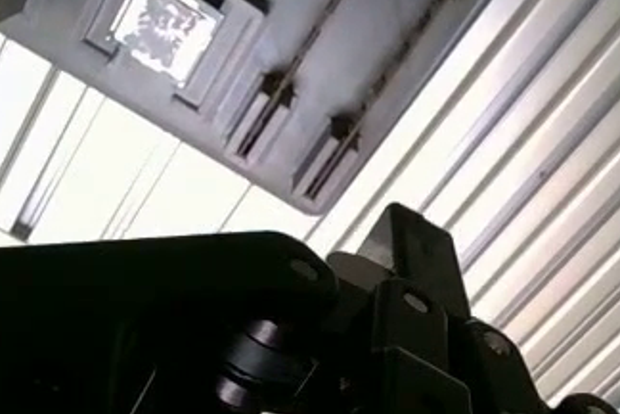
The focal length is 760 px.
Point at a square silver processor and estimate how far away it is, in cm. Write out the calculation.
Position in the image: (163, 25)
Edges: (127, 2), (203, 53)
Span in pixels = sqrt((203 - 127)^2 + (53 - 2)^2) = 92 px
True span: about 3.6 cm
Depth = focal length * true span / span in pixels = 760 * 3.6 / 92 = 29.7 cm
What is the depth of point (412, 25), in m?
0.328
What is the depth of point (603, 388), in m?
0.440
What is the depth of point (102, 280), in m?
0.089
